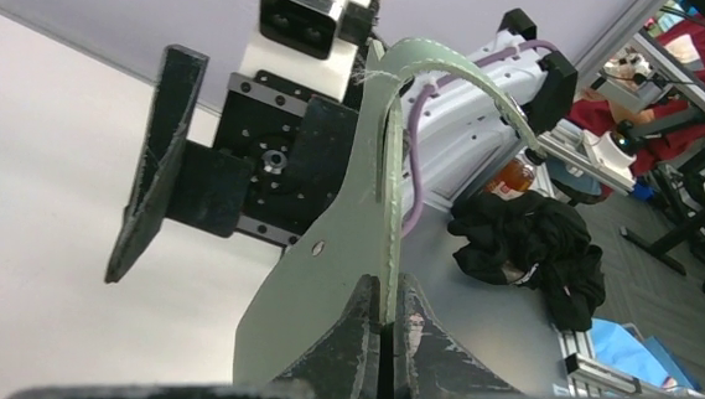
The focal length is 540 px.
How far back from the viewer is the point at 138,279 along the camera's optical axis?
59.9cm

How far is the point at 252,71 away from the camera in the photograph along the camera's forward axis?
310 millimetres

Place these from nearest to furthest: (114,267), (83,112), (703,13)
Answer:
(114,267)
(83,112)
(703,13)

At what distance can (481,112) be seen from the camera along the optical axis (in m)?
0.511

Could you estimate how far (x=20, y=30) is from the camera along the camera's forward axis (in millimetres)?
752

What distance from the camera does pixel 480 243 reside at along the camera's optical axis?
888mm

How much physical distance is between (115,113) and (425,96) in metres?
0.470

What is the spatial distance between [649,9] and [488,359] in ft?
1.828

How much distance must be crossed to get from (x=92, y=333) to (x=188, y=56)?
14.52 inches

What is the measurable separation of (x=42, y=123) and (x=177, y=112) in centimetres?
48.1

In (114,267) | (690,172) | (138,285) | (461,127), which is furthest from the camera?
(690,172)

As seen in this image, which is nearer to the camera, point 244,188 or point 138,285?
point 244,188

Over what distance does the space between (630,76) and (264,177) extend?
0.894 meters

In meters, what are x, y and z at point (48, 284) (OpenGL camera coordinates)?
(-0.299, -0.084, -0.550)

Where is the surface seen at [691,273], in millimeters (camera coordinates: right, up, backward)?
(2459, -533, -3666)

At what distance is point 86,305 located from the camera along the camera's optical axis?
1.815ft

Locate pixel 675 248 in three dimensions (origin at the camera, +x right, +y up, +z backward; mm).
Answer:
(2418, -364, -3802)

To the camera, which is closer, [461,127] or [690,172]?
[461,127]

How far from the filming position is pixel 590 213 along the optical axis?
3416 mm

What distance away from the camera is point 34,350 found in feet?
1.659

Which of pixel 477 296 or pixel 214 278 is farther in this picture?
pixel 477 296

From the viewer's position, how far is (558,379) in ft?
2.723

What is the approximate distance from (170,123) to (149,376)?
1.148ft
